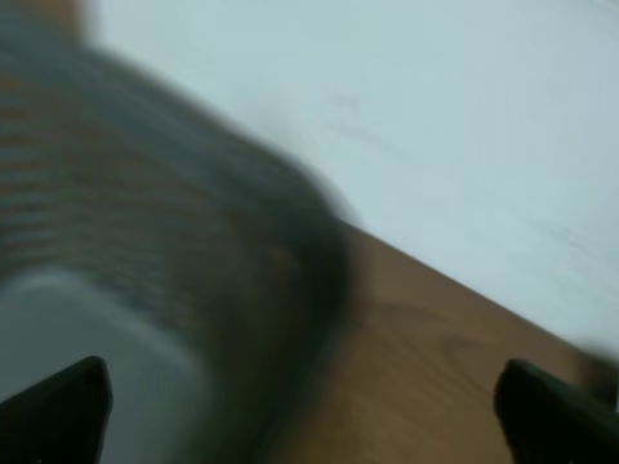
Input: Is point (88, 422) out past 5 cm from the camera? (Y/N)
Output: Y
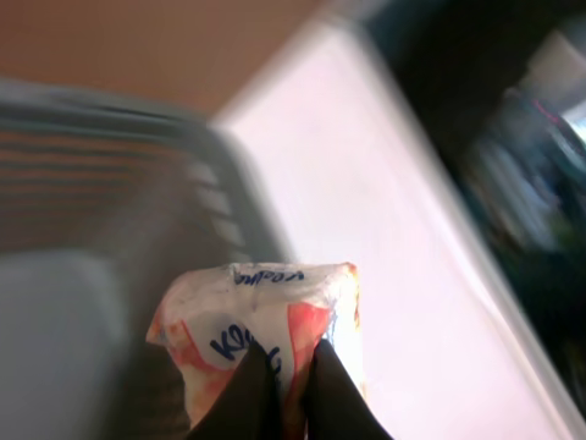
Input: Is point (377, 179) out past 70 cm from the camera? (Y/N)
Output: N
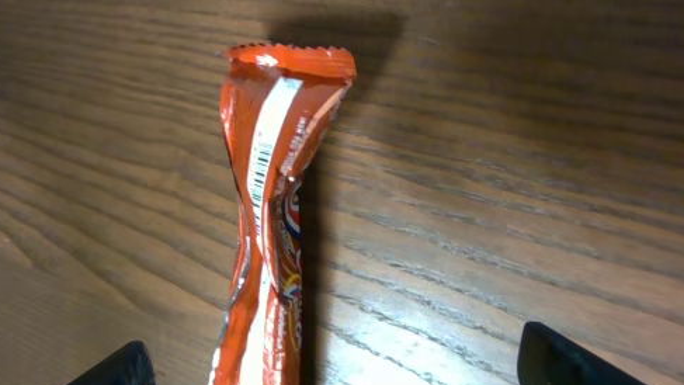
Input: Is point (96, 113) out past 10 cm from the camera? (Y/N)
Output: Y
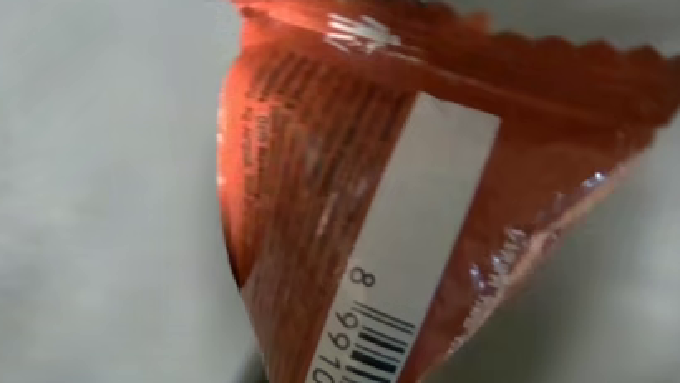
Input: Is point (196, 239) out past 30 cm from the camera? (Y/N)
Output: N
